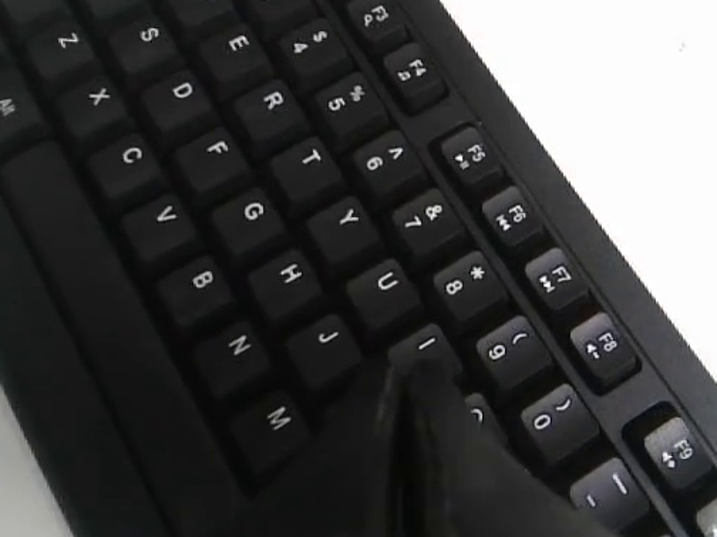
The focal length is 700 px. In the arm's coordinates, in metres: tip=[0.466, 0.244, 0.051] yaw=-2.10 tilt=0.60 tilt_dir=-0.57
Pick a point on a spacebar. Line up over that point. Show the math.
Spacebar: at (171, 443)
Spot straight below the gripper: (391, 443)
Gap right in the picture ≈ -0.049 m
Gap up in the picture ≈ -0.001 m
Picture right, in the arm's axes = (cos(yaw), sin(yaw)) = (cos(-2.10), sin(-2.10)) = (-0.505, -0.863)
Picture up, in the arm's axes = (-sin(yaw), cos(yaw)) = (0.863, -0.505)
Move = gap right * picture right + gap up * picture up = -0.049 * (-0.505, -0.863) + (-0.001) * (0.863, -0.505) = (0.024, 0.043) m
Goal = tip + move = (0.466, 0.244) + (0.024, 0.043) = (0.490, 0.287) m
Length of the move = sqrt(0.024^2 + 0.043^2) = 0.049 m
Lined up already (within 0.02 m)? 0.049 >= 0.02, so no
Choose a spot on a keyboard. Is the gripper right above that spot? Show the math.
Keyboard: at (241, 175)
Spot straight below the gripper: (391, 443)
Gap right in the picture ≈ -0.039 m
Gap up in the picture ≈ 0.064 m
Picture right, in the arm's axes = (cos(yaw), sin(yaw)) = (cos(-2.10), sin(-2.10)) = (-0.505, -0.863)
Picture up, in the arm's axes = (-sin(yaw), cos(yaw)) = (0.863, -0.505)
Move = gap right * picture right + gap up * picture up = -0.039 * (-0.505, -0.863) + 0.064 * (0.863, -0.505) = (0.075, 0.001) m
Goal = tip + move = (0.466, 0.244) + (0.075, 0.001) = (0.541, 0.245) m
Length of the move = sqrt(0.075^2 + 0.001^2) = 0.075 m
Lined up (within 0.02 m)? 0.075 >= 0.02, so no
